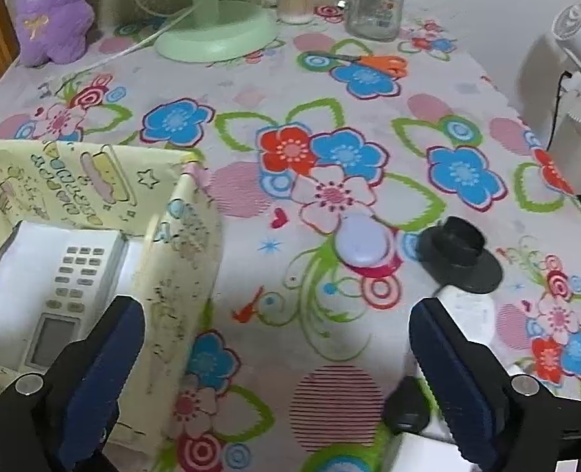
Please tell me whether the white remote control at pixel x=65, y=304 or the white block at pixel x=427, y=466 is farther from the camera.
white remote control
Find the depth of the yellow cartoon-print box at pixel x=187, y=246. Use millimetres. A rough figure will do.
205
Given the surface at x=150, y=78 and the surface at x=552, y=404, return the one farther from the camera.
surface at x=150, y=78
